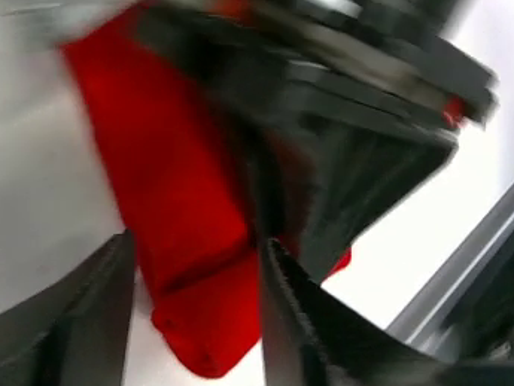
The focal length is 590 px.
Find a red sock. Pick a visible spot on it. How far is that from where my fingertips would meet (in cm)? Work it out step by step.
Where the fingertips would meet: at (195, 249), depth ~ 14.9 cm
Red sock: at (166, 154), depth ~ 20.8 cm
Forward = object depth - fingertip depth = 20.8 - 14.9 = 5.9 cm
Right of the fingertips ~ -1.3 cm
Down from the fingertips ~ -2.7 cm
Distance = sqrt(forward**2 + right**2 + down**2) = sqrt(5.9**2 + (-1.3)**2 + (-2.7)**2) = 6.6 cm
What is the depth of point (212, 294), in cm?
20.4
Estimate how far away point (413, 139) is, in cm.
17.0
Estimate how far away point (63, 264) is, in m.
0.19
